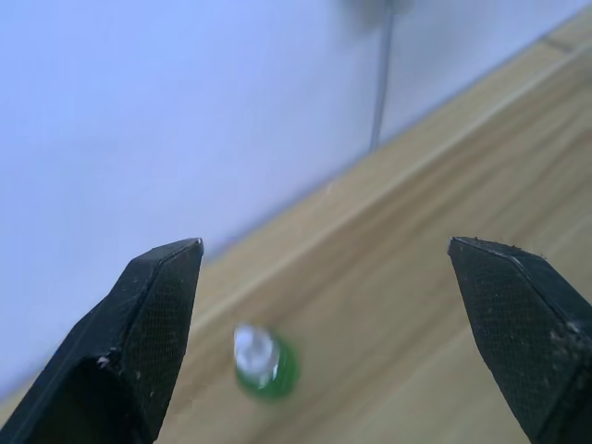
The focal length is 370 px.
What's the depth to the spot at pixel (x=185, y=20)?
1) 102.4 centimeters 2) 223.1 centimeters 3) 47.0 centimeters 4) 21.6 centimeters
Answer:
4
Find the distance between the spot at pixel (x=376, y=391) and the spot at pixel (x=531, y=229).
1) 9.3 centimeters 2) 19.3 centimeters 3) 40.1 centimeters 4) 83.4 centimeters
Answer:
2
Compute the depth of the spot at pixel (x=500, y=67) in camera coordinates.
1) 46.0 centimeters 2) 18.7 centimeters 3) 72.3 centimeters 4) 29.3 centimeters
Answer:
1
